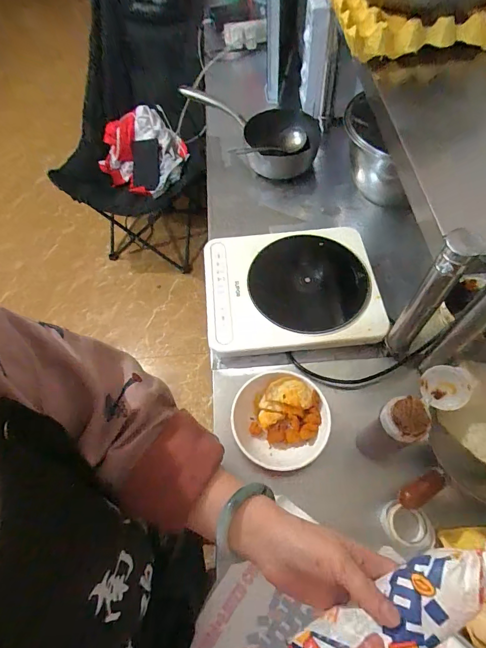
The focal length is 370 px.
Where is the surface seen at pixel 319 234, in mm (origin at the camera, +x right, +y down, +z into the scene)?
(148, -173, 708)

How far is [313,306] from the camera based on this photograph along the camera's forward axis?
0.65m

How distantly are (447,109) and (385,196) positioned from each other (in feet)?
0.60

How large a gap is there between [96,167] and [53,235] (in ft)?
1.90

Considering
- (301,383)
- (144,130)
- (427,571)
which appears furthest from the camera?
(144,130)

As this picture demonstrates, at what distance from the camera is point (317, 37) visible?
2.824ft

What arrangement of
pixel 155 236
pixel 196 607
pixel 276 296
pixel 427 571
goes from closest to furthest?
pixel 427 571 < pixel 196 607 < pixel 276 296 < pixel 155 236

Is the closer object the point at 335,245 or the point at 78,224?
the point at 335,245

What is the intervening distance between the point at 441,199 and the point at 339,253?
0.42 meters

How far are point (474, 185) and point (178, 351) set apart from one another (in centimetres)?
108.0

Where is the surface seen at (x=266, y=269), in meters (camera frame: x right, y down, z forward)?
(0.043, -0.101, 0.673)

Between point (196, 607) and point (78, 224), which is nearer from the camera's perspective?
point (196, 607)

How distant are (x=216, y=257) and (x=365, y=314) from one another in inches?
11.36

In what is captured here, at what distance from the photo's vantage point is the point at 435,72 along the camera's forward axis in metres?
0.63

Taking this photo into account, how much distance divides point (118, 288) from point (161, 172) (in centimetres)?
51.5

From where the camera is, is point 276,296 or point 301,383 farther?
point 276,296

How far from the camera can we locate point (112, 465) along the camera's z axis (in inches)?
12.64

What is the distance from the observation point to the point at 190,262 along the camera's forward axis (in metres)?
1.62

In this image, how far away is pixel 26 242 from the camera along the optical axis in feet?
6.07

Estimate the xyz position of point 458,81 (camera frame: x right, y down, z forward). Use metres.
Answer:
(0.385, -0.432, 0.653)

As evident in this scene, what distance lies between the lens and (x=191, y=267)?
5.205 feet

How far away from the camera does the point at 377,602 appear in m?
0.27

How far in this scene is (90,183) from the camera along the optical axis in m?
1.42
